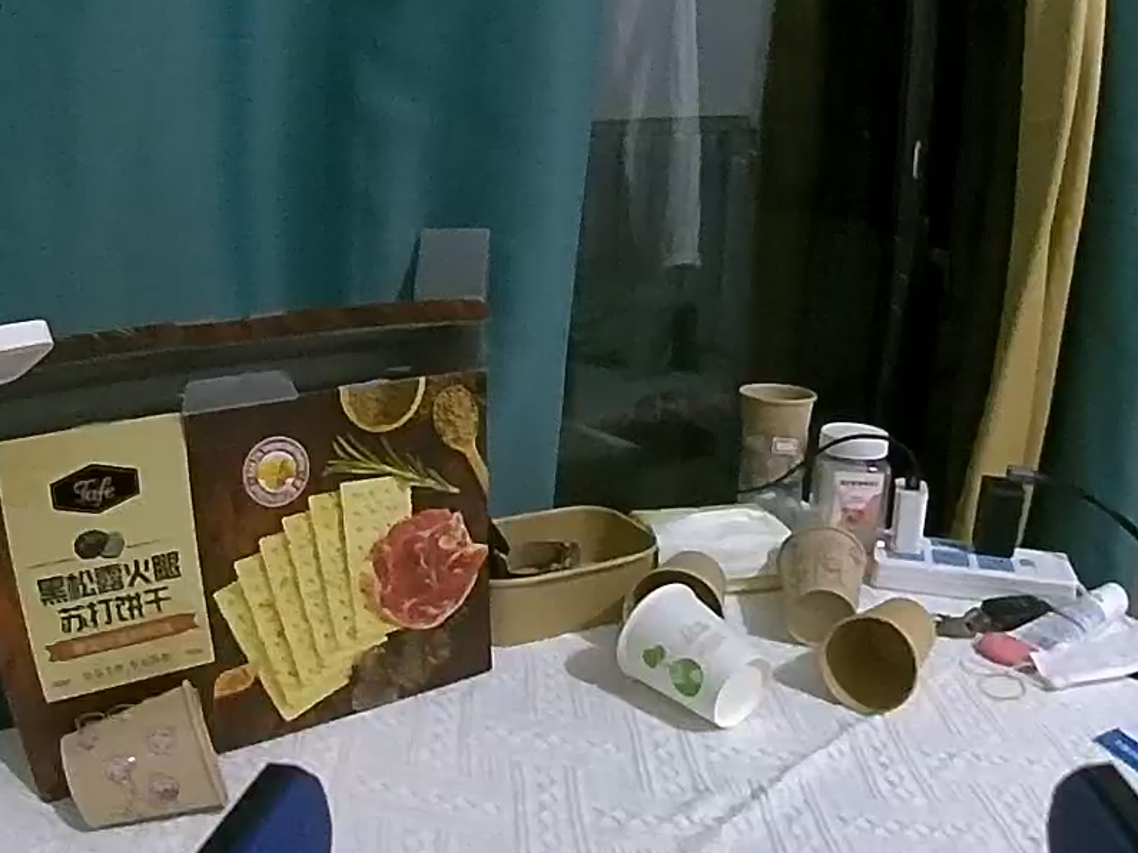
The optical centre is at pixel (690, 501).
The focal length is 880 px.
1. so where's the white cup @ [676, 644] relative to the camera? x, y, z please, in centimeters, axes x right, y down, z forward.
(-0.7, 8.3, 56.6)
